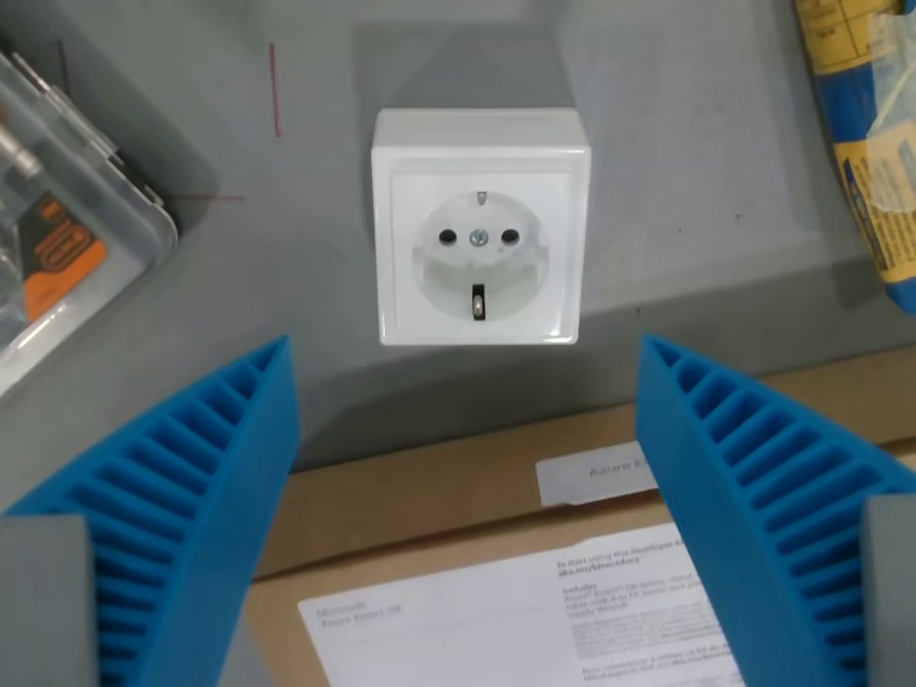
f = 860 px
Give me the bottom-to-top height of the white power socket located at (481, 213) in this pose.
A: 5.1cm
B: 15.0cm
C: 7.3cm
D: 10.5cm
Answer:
A
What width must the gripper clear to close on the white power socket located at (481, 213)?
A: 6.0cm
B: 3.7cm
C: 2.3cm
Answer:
A
